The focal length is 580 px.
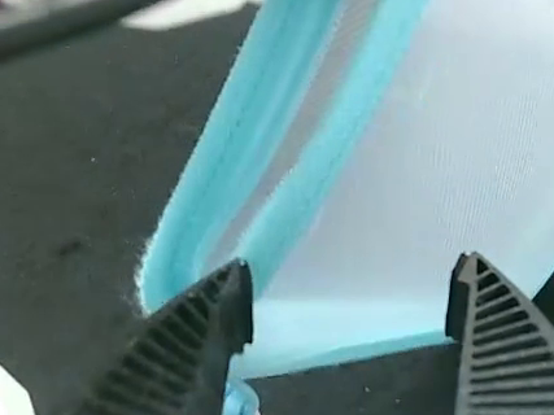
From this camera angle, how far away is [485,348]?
0.098 metres

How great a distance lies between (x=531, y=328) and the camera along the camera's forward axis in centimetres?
10.1

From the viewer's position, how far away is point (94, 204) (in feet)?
1.103

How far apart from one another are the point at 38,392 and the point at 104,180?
123 millimetres

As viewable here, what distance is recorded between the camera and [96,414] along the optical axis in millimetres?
89

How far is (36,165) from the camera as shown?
359mm

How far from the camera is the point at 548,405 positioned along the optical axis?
83 mm

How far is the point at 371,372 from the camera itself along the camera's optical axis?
262 millimetres

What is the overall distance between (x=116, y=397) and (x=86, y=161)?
284 mm

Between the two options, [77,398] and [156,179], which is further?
[156,179]

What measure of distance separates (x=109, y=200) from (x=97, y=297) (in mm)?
62

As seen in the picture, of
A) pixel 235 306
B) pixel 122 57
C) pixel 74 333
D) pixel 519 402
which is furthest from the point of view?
pixel 122 57

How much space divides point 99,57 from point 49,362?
0.225m

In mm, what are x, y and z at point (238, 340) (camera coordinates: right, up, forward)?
(-8, -28, 126)

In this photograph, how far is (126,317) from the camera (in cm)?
29.1

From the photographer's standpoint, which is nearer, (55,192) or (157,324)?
(157,324)

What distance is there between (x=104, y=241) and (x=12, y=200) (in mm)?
66

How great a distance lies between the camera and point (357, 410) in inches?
9.93

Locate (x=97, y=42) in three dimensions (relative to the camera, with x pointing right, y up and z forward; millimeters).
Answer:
(-129, 119, 432)

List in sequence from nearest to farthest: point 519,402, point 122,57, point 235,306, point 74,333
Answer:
point 519,402
point 235,306
point 74,333
point 122,57

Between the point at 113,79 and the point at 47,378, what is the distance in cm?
20.7

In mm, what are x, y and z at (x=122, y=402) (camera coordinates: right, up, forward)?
(-24, -30, 92)
